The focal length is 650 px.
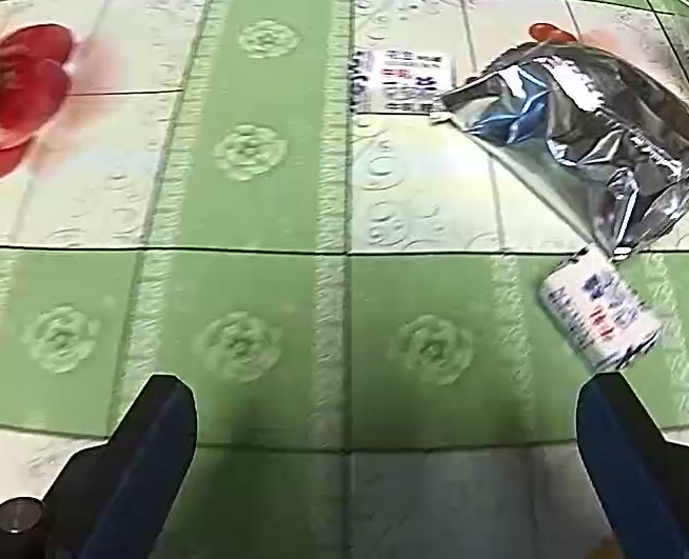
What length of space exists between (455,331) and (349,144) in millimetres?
73

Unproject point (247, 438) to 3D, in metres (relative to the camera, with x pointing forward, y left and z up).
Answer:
(0.158, 0.024, -0.040)

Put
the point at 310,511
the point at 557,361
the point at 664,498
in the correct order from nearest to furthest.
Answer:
1. the point at 664,498
2. the point at 310,511
3. the point at 557,361

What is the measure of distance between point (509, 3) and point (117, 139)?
16.9 centimetres

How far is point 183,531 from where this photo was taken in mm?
145

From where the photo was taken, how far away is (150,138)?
0.684ft

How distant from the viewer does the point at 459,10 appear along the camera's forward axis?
247 millimetres

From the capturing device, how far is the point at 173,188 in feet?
0.646

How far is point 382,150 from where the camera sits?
20.7 cm

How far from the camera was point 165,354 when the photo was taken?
0.554 ft

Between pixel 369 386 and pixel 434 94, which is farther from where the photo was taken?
pixel 434 94

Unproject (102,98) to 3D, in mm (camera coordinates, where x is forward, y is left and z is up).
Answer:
(219, 89, 64)

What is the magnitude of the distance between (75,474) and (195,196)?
122 millimetres

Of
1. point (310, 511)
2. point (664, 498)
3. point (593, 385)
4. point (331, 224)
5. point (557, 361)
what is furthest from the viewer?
point (331, 224)

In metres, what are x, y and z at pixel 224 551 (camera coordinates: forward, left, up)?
(0.143, 0.029, -0.065)

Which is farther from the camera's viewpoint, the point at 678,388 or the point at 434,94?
the point at 434,94

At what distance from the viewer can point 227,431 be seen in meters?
0.159

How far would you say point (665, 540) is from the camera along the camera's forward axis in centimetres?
7.4

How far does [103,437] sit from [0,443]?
0.031m

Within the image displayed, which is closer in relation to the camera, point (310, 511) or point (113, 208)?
point (310, 511)

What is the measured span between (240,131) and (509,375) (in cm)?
11.6

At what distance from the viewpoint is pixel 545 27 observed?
0.243 metres
